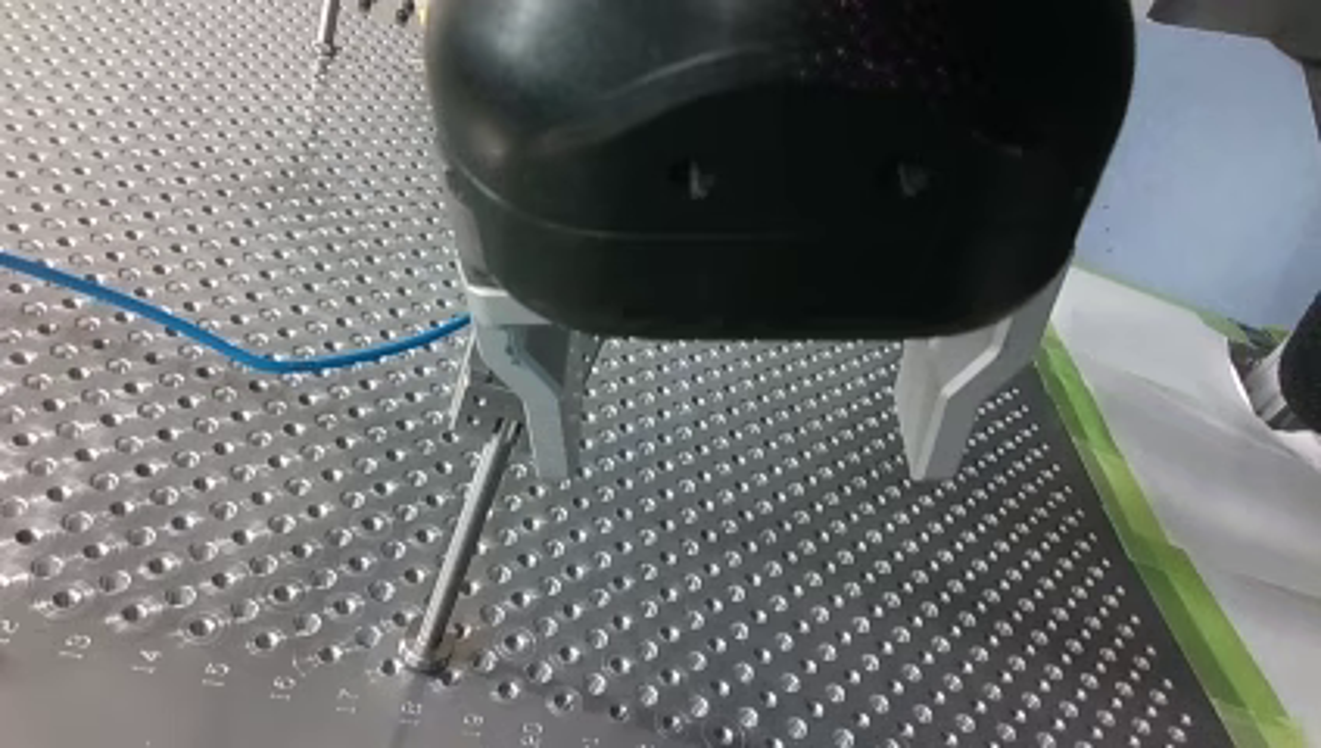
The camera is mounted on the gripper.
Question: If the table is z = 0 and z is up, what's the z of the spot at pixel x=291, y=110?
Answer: 0 mm.

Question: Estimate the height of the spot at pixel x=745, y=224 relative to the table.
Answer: 244 mm.

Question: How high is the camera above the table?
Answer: 277 mm.

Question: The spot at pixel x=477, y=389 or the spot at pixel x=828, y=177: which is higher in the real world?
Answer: The spot at pixel x=828, y=177.

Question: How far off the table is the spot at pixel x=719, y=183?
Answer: 247 mm.

